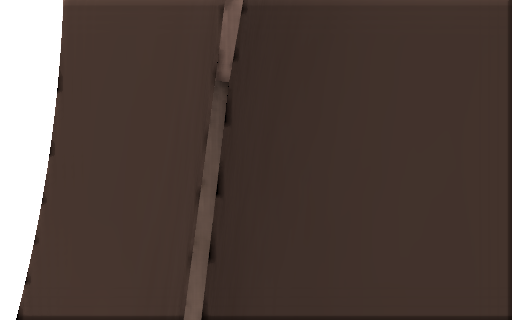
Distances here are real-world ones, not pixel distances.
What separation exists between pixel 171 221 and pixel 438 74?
2.58 inches

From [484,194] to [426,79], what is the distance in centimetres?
3.4

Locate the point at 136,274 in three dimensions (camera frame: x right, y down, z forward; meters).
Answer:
(-0.013, 0.013, 0.052)

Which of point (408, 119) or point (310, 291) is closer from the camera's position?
point (408, 119)

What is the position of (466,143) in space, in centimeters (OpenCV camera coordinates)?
(3.6, -0.3, 8.0)

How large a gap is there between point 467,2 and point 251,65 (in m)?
0.557

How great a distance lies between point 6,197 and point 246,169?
116.9 cm

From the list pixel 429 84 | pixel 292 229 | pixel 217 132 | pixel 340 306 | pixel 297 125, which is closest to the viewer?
pixel 429 84

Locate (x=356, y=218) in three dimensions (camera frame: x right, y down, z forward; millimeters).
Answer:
(28, 17, 131)

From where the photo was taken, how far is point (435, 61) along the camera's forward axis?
0.095 meters

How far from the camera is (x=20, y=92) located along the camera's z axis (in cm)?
154.2

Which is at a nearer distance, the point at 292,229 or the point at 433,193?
the point at 433,193

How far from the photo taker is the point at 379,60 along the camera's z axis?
129mm

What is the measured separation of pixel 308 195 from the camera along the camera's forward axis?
194 millimetres

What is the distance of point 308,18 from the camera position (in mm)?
247

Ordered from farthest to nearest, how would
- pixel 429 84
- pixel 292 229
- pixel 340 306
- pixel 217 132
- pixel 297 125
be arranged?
pixel 217 132, pixel 297 125, pixel 292 229, pixel 340 306, pixel 429 84

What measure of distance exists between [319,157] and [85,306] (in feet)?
0.522

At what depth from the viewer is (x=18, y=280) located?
1.311 meters

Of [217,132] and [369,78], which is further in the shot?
[217,132]

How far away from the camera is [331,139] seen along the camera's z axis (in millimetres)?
169

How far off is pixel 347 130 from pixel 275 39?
0.254 meters

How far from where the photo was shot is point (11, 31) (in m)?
1.629

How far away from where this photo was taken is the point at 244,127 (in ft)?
2.009
